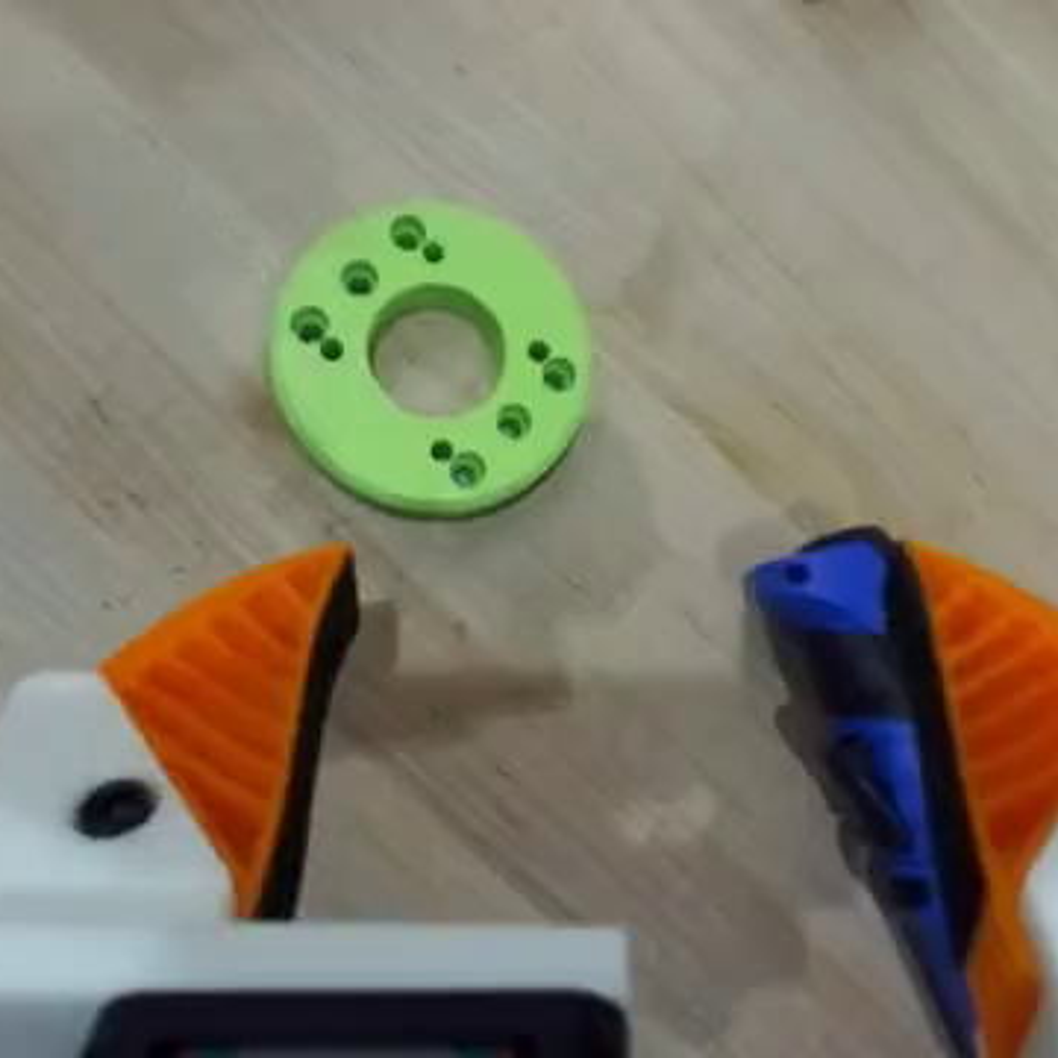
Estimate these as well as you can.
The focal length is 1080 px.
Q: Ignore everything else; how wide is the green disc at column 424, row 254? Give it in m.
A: Around 0.086 metres across.
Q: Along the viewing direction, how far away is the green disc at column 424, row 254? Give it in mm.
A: Close to 305 millimetres.
